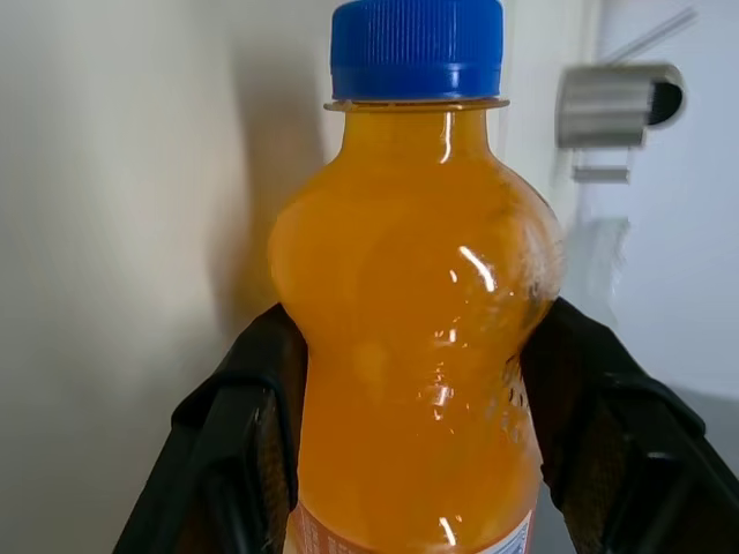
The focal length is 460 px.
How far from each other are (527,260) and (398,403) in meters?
0.035

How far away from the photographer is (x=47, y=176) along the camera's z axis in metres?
0.069

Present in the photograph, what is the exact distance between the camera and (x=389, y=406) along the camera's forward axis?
3.34 inches

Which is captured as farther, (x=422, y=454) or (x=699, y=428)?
(x=422, y=454)

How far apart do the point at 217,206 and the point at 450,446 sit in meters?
0.067

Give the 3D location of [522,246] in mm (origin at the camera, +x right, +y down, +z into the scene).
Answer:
(27, -5, 78)

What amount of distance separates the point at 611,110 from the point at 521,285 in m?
0.381

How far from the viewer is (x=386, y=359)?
0.080 m

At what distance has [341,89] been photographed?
0.076 m

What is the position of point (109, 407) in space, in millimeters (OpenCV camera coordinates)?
(-47, 24, 84)

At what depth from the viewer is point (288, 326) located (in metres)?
0.083

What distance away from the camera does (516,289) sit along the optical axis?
0.257ft

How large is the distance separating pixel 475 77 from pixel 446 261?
0.097 ft

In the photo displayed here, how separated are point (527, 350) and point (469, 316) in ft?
0.071

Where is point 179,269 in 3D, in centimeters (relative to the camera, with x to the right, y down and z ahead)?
(-3.6, -0.2, 8.8)

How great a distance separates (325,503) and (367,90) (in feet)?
0.272

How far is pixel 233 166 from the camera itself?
9.6 centimetres

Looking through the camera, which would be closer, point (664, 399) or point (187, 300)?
point (664, 399)

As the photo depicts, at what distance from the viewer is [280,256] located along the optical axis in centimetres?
8.3

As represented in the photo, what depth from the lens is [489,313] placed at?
77 mm

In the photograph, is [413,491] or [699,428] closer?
[699,428]
